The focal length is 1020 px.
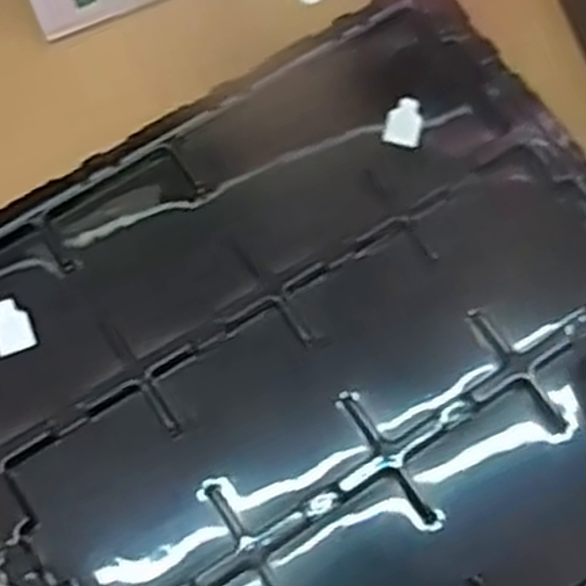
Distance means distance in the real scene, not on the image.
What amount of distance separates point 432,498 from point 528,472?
1.96 inches

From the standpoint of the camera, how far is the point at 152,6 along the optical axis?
615mm

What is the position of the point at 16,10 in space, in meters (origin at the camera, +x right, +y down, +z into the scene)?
(-0.164, -0.168, 0.605)

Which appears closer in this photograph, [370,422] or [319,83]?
[370,422]

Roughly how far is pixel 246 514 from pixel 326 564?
0.046m

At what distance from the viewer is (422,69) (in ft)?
1.918

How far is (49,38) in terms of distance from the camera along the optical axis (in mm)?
597

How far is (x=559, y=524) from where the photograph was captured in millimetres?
498

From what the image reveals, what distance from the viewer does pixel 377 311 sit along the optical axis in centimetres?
53.9

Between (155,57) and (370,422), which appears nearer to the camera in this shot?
(370,422)

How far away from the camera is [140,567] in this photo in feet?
1.602

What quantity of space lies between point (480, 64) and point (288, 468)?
0.255m

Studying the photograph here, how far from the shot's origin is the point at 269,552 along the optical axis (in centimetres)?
49.2

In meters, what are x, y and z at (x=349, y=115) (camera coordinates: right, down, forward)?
(0.032, -0.100, 0.575)

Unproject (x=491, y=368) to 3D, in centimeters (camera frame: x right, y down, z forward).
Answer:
(10.3, 3.9, 52.7)

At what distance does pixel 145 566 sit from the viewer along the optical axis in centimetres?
48.9

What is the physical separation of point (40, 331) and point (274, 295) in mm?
125

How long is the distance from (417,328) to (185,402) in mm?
128

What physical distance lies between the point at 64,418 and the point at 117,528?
0.203ft

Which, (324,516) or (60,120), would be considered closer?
(324,516)

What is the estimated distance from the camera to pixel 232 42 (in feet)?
1.979
